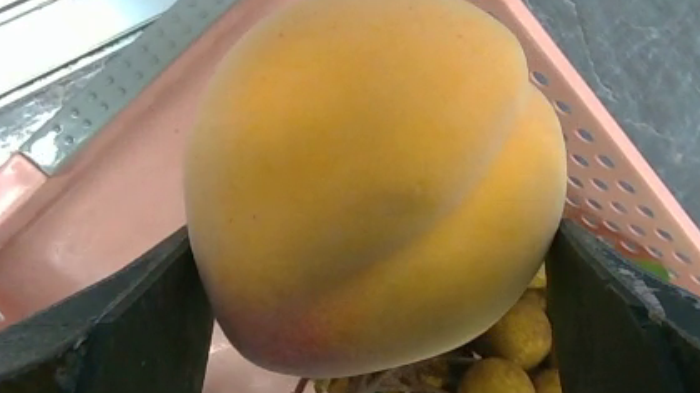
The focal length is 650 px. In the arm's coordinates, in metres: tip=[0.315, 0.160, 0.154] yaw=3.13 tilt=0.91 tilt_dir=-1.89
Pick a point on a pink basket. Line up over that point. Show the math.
Pink basket: pixel (35, 235)
Going straight down, the gripper lands at: (381, 234)
Gap right in the picture ≈ -0.087 m
Gap up in the picture ≈ -0.016 m
Picture right, in the arm's axes = (cos(yaw), sin(yaw)) = (cos(3.13), sin(3.13)) = (-1.000, 0.012)
Picture up, in the arm's axes = (-sin(yaw), cos(yaw)) = (-0.012, -1.000)
Move = gap right × picture right + gap up × picture up = -0.087 × (-1.000, 0.012) + (-0.016) × (-0.012, -1.000) = (0.087, 0.015) m
Goal = tip + move = (0.315, 0.160) + (0.087, 0.015) = (0.402, 0.175) m
Distance to move = √(0.087² + 0.015²) = 0.088 m
Lined up to begin with (within 0.02 m)? 0.088 ≥ 0.02, so no
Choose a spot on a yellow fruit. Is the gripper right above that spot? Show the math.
Yellow fruit: pixel (375, 159)
Going straight down, the gripper lands at: (381, 234)
Gap right in the picture ≈ -0.017 m
Gap up in the picture ≈ 0.020 m
Picture right, in the arm's axes = (cos(yaw), sin(yaw)) = (cos(3.13), sin(3.13)) = (-1.000, 0.012)
Picture up, in the arm's axes = (-sin(yaw), cos(yaw)) = (-0.012, -1.000)
Move = gap right × picture right + gap up × picture up = -0.017 × (-1.000, 0.012) + 0.020 × (-0.012, -1.000) = (0.017, -0.020) m
Goal = tip + move = (0.315, 0.160) + (0.017, -0.020) = (0.332, 0.140) m
Distance to move = √(0.017² + (-0.020)²) = 0.026 m
Lined up (within 0.02 m)? 0.026 ≥ 0.02, so no
